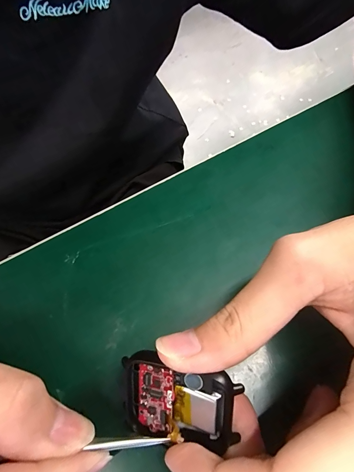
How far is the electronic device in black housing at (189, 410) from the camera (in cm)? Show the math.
Edge pixels: (122, 358), (244, 390)
Real size ≈ 5.2 cm
Apparent size = √((244 − 122)² + (390 − 358)²) = 126 px
Focal length ≈ 280 px
Distance from the camera = focal length × real size ÷ apparent size = 280 × 5.2 ÷ 126 = 11.6 cm
